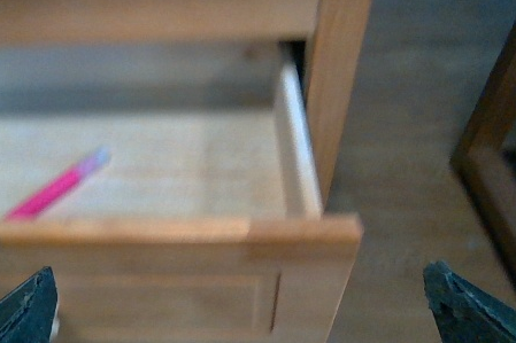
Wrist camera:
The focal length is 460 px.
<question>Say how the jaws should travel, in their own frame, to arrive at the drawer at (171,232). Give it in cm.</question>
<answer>You'd move 2.1 centimetres to the left, 7.4 centimetres down and 11.3 centimetres forward.</answer>
